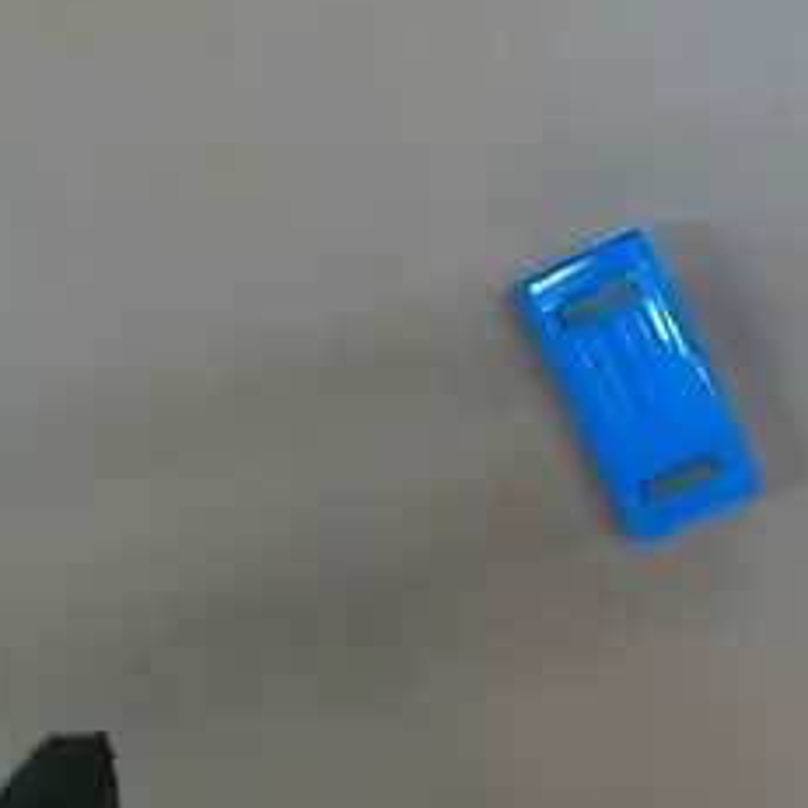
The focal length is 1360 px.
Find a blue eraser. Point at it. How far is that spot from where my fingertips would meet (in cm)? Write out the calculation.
Where the fingertips would meet: pixel (528, 736), depth ≈ 15.6 cm
Blue eraser: pixel (603, 309), depth ≈ 49.0 cm
Ahead = object depth - fingertip depth = 49.0 - 15.6 = 33.4 cm
Right of the fingertips ≈ 0.9 cm
Down from the fingertips ≈ -3.7 cm
Total distance = √(ahead² + right² + down²) = √(33.4² + 0.9² + (-3.7)²) = 33.6 cm
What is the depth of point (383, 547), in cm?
53.4
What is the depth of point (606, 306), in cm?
49.0
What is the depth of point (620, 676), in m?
0.533
